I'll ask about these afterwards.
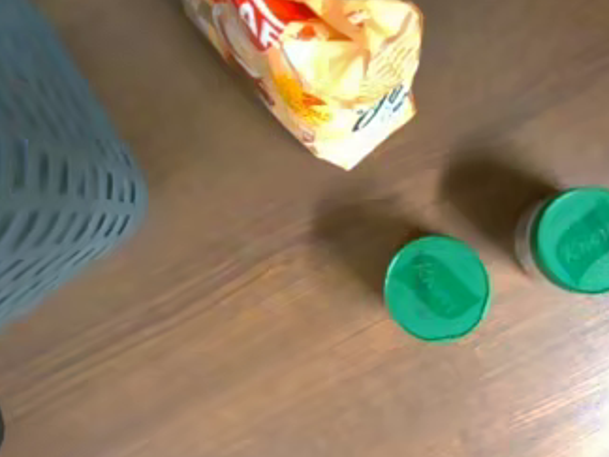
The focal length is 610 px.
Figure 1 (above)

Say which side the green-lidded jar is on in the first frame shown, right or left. right
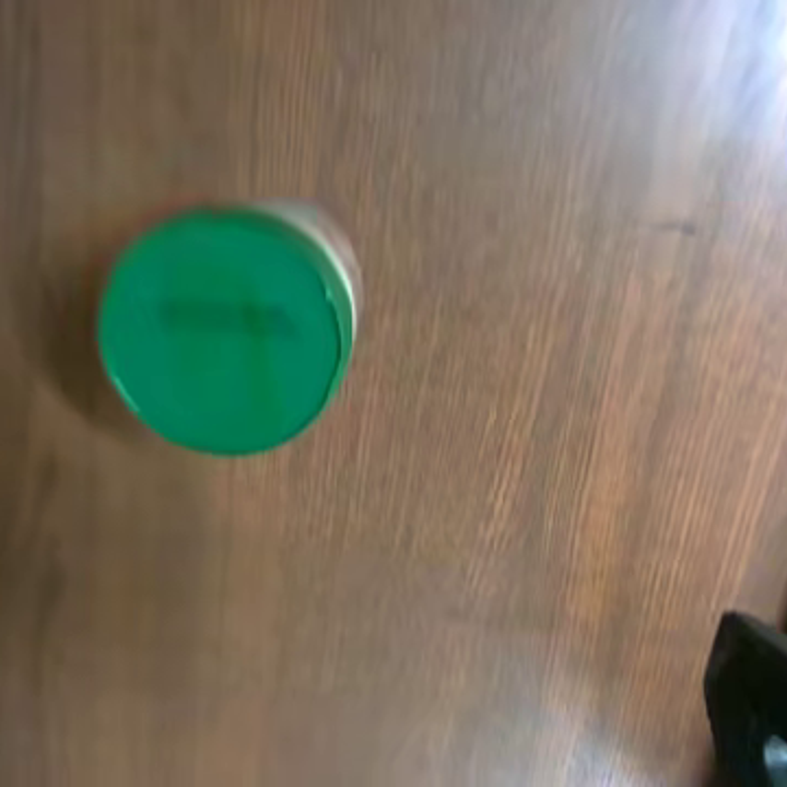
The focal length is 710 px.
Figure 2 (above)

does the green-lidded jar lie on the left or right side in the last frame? left
